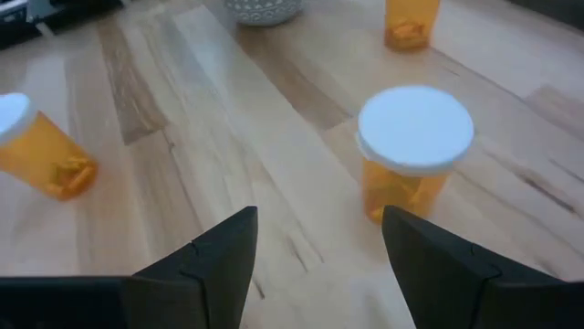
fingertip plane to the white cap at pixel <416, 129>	0.020 metres
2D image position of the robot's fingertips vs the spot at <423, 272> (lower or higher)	Higher
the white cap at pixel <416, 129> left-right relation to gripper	Right
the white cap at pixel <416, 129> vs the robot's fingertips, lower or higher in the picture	Higher
